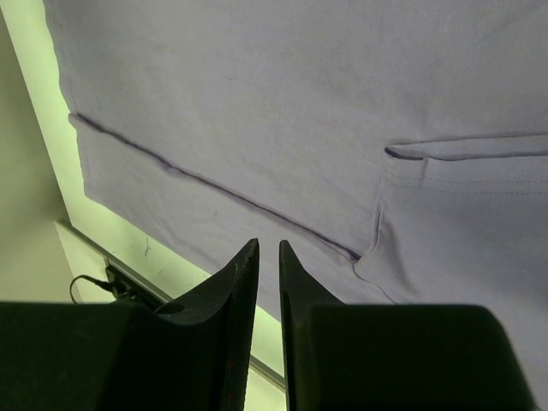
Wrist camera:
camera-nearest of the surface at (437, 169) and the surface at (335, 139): surface at (437, 169)
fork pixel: No fork in this image
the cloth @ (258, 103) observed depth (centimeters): 25.3
